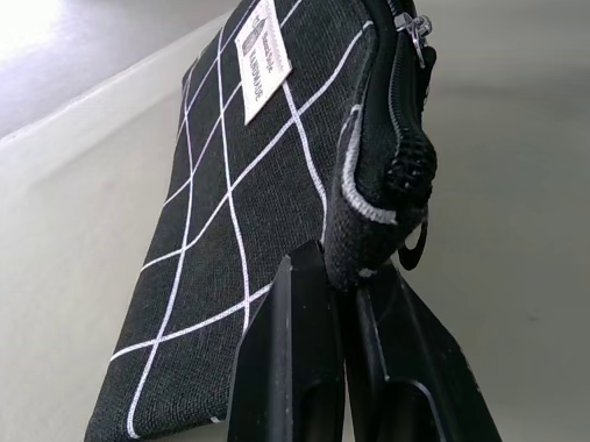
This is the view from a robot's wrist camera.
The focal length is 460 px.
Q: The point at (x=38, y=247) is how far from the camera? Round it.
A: About 0.19 meters.
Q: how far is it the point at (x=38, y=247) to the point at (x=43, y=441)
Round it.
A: About 0.09 meters.
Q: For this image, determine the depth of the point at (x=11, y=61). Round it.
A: About 0.33 meters.
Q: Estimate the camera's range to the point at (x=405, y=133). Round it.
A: About 0.07 meters.
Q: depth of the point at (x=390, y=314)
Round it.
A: About 0.07 meters.
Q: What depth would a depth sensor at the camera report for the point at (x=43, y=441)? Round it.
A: About 0.13 meters.
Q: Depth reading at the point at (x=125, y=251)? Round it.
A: About 0.19 meters.
